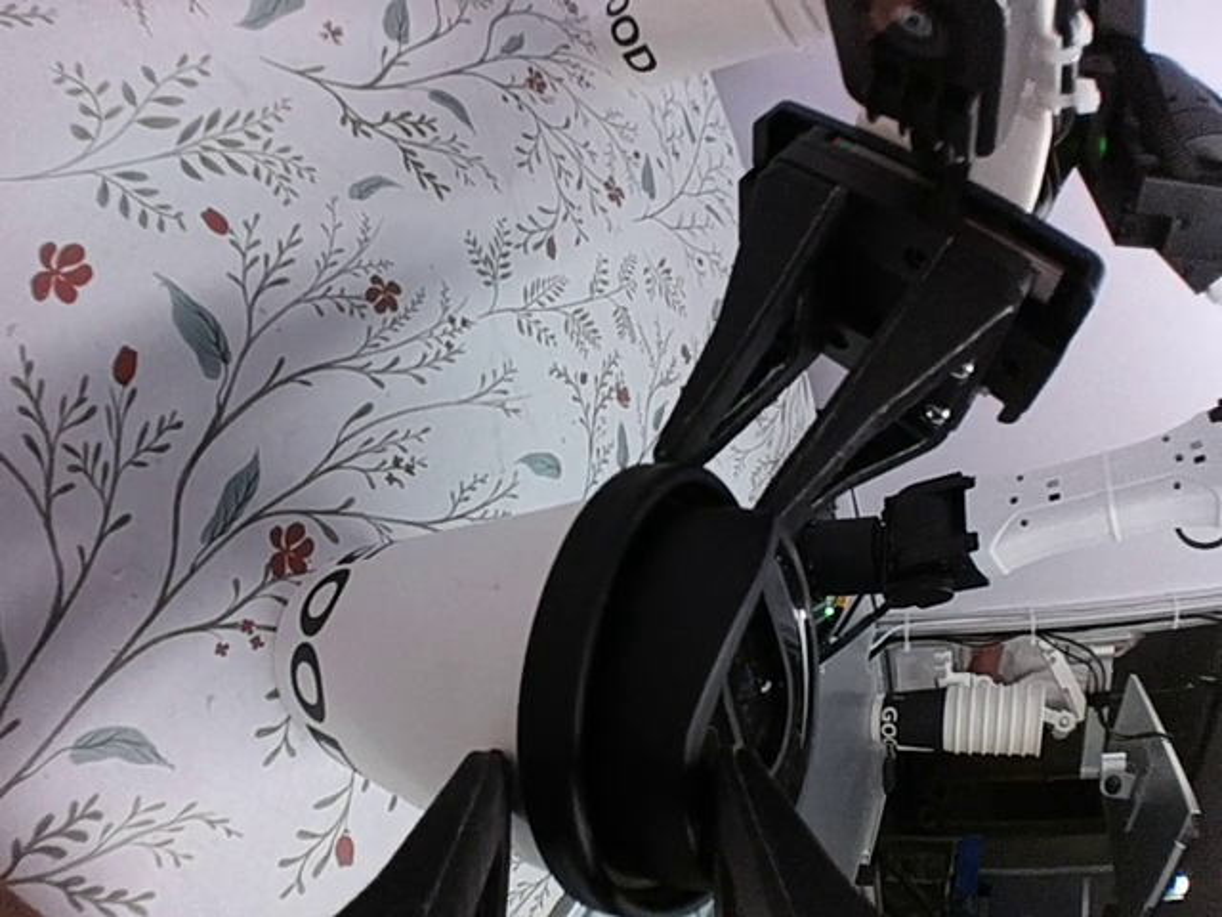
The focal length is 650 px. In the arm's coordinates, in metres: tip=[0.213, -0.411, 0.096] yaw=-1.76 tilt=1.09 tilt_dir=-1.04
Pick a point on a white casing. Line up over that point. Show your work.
White casing: pixel (1156, 486)
Spot straight below the gripper: (318, 695)
Gap right in the image ~ 0.368 m
Gap up in the image ~ 0.067 m
Image right, in the arm's axes = (cos(yaw), sin(yaw)) = (cos(-1.76), sin(-1.76)) = (-0.188, -0.982)
Image up, in the arm's axes = (-sin(yaw), cos(yaw)) = (0.982, -0.188)
Move = gap right * image right + gap up * image up = 0.368 * (-0.188, -0.982) + 0.067 * (0.982, -0.188) = (-0.003, -0.374) m
Target = tip + move = (0.213, -0.411) + (-0.003, -0.374) = (0.210, -0.785) m
Distance to move = sqrt((-0.003)**2 + (-0.374)**2) = 0.374 m
Lined up already (within 0.02 m)? 0.374 >= 0.02, so no
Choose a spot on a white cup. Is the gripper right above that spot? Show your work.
White cup: pixel (655, 42)
Spot straight below the gripper: (318, 695)
Gap right in the image ~ 0.161 m
Gap up in the image ~ 0.324 m
Image right, in the arm's axes = (cos(yaw), sin(yaw)) = (cos(-1.76), sin(-1.76)) = (-0.188, -0.982)
Image up, in the arm's axes = (-sin(yaw), cos(yaw)) = (0.982, -0.188)
Move = gap right * image right + gap up * image up = 0.161 * (-0.188, -0.982) + 0.324 * (0.982, -0.188) = (0.288, -0.219) m
Target = tip + move = (0.213, -0.411) + (0.288, -0.219) = (0.501, -0.630) m
Distance to move = sqrt(0.288**2 + (-0.219)**2) = 0.362 m
Lined up (within 0.02 m)? 0.362 >= 0.02, so no
